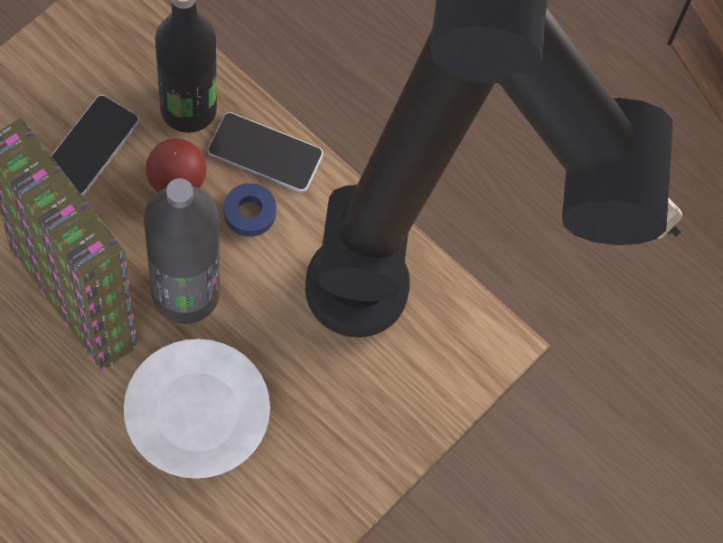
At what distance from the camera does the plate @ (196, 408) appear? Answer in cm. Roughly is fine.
227 centimeters.

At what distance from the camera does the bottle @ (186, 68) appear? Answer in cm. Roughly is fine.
226 centimeters.

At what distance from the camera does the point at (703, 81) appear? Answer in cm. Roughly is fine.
352 centimeters.

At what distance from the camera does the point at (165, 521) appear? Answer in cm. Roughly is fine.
222 centimeters.

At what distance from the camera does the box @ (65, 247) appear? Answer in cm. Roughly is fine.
201 centimeters.

